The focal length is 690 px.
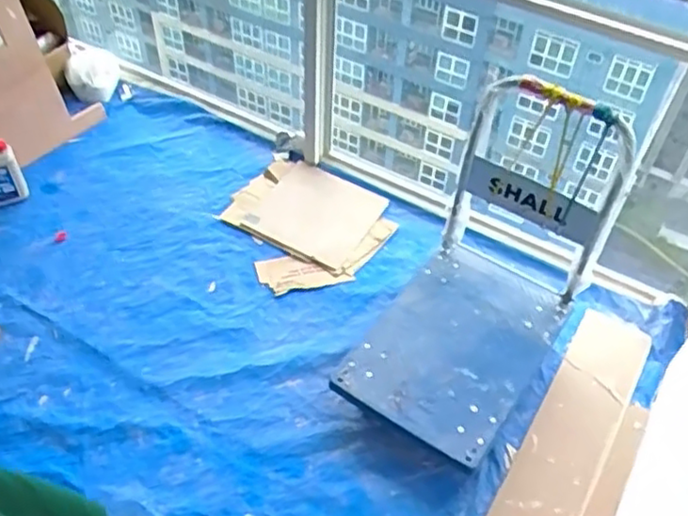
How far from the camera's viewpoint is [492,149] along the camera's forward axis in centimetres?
208.2

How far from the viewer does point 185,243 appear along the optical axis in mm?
2440

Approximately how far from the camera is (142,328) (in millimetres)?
2144

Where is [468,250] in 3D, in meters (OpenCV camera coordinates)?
(0.430, -0.024, 2.397)

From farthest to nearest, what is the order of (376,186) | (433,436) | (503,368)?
1. (376,186)
2. (503,368)
3. (433,436)

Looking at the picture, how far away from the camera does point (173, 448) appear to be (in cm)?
193.8

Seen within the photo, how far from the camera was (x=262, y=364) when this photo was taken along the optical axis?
214.3 cm

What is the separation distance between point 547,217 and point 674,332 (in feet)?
2.12

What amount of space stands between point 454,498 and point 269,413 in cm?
57.8

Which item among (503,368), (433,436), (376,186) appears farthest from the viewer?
(376,186)

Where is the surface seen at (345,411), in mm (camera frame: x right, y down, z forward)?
(6, 456, 2048)

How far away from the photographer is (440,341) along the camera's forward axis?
2.13 meters

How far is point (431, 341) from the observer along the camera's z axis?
212.2cm

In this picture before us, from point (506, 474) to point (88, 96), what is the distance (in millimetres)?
1999

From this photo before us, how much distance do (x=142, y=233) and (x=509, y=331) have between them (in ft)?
4.25

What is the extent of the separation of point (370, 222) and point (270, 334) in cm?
65.4

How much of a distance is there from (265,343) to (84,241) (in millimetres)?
729

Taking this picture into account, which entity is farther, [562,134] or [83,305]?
[83,305]

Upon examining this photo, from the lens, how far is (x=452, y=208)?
7.711ft

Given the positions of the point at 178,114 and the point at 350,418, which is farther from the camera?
the point at 178,114

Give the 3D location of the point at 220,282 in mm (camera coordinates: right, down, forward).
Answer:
(-421, 85, 2364)

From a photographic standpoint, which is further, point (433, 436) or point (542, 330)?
point (542, 330)

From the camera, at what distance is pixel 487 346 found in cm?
214.7
